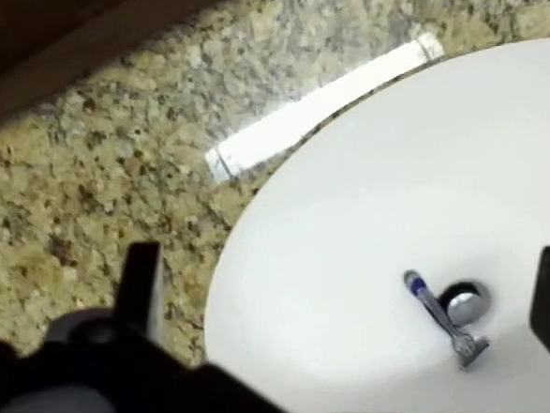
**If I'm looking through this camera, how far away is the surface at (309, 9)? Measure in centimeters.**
41.8 cm

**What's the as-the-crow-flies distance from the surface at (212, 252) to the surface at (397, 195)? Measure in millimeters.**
139 mm

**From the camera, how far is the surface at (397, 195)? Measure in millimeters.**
500 mm

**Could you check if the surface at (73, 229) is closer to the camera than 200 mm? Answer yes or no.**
No

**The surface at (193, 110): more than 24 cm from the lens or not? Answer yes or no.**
Yes

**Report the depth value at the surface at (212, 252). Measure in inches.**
18.9 in

